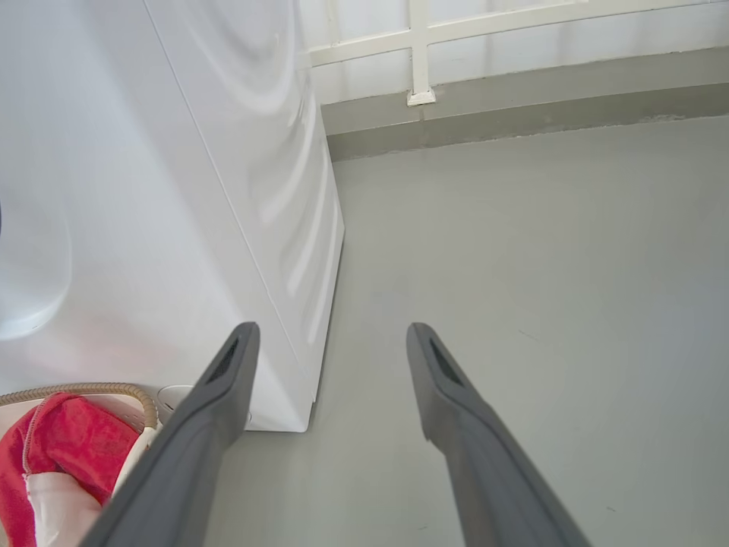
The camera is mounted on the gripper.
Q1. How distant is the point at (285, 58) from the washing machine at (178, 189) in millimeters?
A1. 282

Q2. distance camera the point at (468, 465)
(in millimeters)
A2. 68

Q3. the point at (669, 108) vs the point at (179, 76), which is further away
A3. point at (669, 108)

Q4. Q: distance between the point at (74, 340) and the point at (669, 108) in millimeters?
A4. 1151

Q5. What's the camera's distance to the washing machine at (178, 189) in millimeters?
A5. 208

